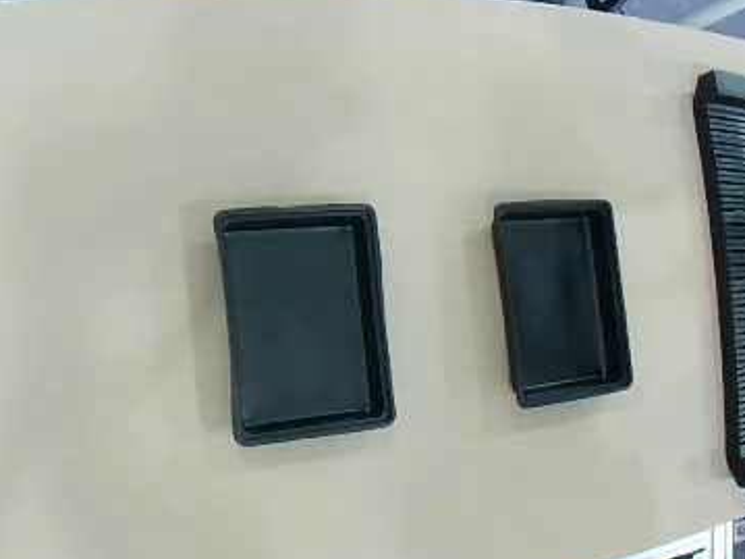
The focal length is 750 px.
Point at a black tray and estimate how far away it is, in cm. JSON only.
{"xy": [312, 377], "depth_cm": 63.8}
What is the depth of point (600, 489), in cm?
73.5
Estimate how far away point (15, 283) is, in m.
0.56
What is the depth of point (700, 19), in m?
1.14
